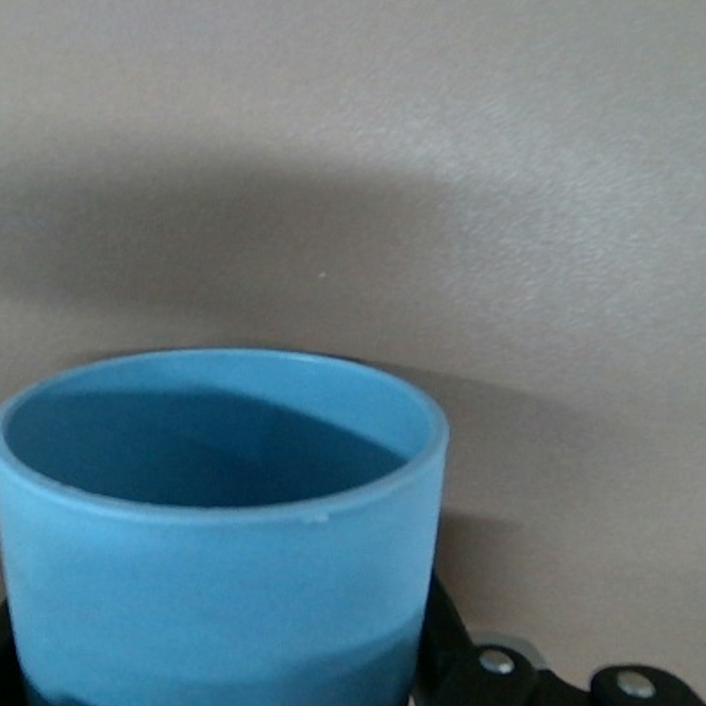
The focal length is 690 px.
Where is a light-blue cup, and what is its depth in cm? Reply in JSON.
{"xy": [216, 515], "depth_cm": 9.1}
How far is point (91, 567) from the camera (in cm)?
9.5
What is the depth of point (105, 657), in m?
0.099
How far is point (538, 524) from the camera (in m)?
0.152
